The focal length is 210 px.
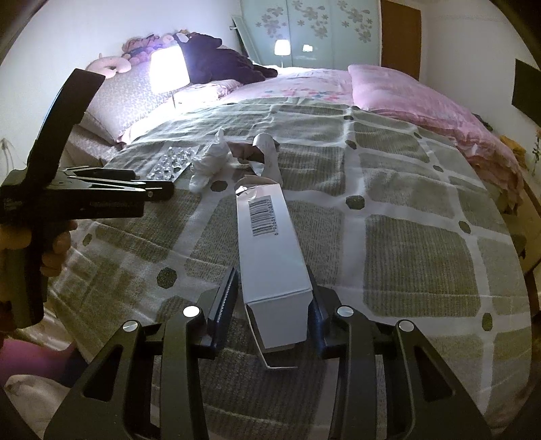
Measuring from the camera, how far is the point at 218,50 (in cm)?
111.7

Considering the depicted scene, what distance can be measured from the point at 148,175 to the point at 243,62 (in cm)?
148.3

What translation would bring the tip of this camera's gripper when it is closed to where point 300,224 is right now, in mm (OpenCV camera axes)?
(22, -35, 24)

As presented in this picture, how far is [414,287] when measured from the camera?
0.362ft

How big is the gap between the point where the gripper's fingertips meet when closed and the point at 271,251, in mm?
36

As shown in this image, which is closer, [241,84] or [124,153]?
[124,153]

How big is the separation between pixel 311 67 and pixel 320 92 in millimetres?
2572

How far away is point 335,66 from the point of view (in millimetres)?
2504

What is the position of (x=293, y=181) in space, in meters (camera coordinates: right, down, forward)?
(0.023, -0.037, 0.186)

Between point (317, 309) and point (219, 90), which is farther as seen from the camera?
point (219, 90)

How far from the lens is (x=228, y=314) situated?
8.2 centimetres

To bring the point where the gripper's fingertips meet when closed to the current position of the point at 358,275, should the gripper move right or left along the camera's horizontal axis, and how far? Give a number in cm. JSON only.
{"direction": "right", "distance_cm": 5.6}

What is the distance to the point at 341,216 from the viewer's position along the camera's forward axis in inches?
6.12

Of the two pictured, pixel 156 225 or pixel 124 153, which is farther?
pixel 124 153

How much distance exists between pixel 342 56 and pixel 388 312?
3.646 m

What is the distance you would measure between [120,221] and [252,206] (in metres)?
0.148

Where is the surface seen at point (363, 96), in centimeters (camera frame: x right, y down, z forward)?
(32.6, -43.2, 56.7)

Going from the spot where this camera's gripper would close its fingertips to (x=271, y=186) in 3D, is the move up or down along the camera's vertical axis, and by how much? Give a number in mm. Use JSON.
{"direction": "up", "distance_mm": 60}

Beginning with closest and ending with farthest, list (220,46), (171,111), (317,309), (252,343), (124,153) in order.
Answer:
(317,309)
(252,343)
(124,153)
(171,111)
(220,46)

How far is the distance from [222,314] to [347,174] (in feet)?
0.554

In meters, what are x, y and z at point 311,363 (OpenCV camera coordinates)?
(0.023, 0.074, 0.091)

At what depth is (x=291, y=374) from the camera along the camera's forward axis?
0.288ft

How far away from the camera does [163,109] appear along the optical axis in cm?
93.0

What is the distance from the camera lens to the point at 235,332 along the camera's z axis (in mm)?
106

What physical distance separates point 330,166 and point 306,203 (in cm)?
6.0

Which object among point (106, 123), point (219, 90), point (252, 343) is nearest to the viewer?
point (252, 343)

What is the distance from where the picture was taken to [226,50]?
1.139 meters
